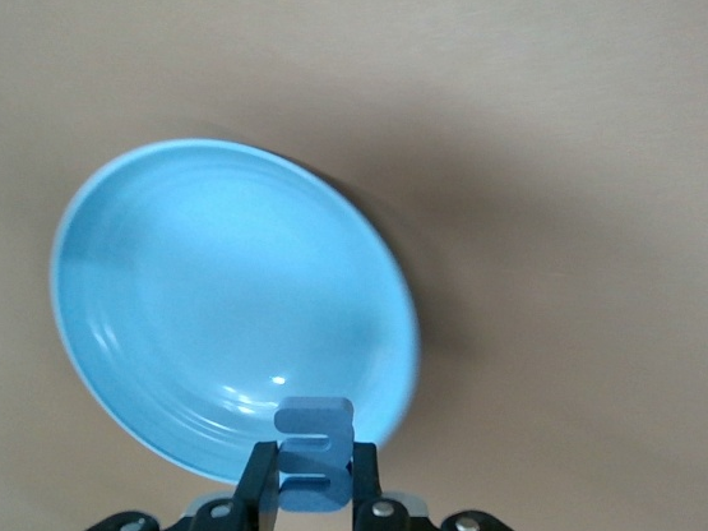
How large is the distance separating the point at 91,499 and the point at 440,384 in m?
0.278

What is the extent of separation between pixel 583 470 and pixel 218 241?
0.770ft

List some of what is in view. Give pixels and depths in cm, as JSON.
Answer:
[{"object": "blue plate", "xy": [188, 292], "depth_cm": 26.9}]

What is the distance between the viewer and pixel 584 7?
0.197m

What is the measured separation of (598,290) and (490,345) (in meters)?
0.058

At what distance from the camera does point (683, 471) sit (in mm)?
260

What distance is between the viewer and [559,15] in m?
0.200

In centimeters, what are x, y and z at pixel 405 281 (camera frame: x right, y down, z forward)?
(2.6, 0.8, 25.0)

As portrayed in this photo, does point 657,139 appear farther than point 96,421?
No

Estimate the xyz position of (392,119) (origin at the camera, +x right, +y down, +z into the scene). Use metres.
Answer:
(0.017, -0.065, 0.224)

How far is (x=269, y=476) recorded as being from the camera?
14.1 centimetres

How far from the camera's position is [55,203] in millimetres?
270

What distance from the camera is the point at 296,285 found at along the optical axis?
0.837ft

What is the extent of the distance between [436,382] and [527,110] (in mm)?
143

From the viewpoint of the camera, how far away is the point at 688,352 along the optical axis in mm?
238

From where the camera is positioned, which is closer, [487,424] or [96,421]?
[487,424]

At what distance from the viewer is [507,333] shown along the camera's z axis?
0.822 ft

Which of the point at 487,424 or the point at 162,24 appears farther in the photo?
the point at 487,424
